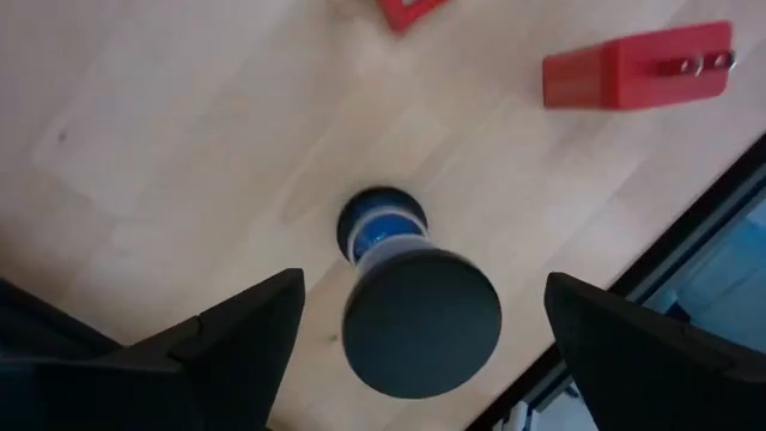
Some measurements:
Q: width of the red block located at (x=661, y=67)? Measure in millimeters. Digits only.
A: 26
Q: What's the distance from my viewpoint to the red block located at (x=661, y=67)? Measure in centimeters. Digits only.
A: 14.2
